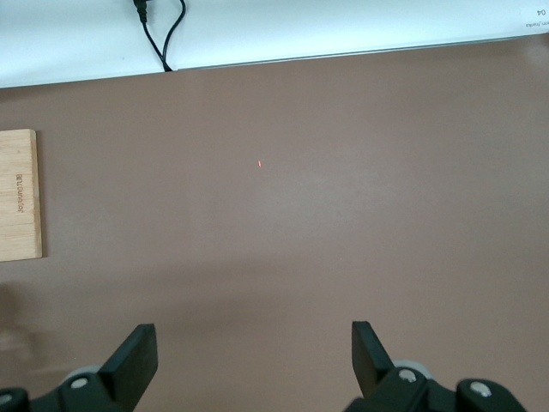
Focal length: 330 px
Input: Distance of the board at [19, 194] from the lens? Use a full sentence.
Output: Along the camera's viewing axis, the board at [19, 194] is 23 inches out.
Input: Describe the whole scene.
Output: A mostly bare, smooth brown surface fills the view, with a light wooden piece bearing printed lettering at the left edge. A white strip runs along the top with a black cable over it, and two dark gripper fingers reach in from the bottom.
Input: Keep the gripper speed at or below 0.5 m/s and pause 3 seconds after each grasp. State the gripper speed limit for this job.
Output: The gripper speed limit is 0.5 m/s.
Input: Quick check: how far is the point at [248, 21] from the board at [19, 194]? Use a full sentence.
Output: The straight-line distance between the point at [248, 21] and the board at [19, 194] is 21 inches.
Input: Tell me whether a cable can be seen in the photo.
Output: Yes, a black cable is visible near the top.
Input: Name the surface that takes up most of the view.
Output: A smooth brown surface
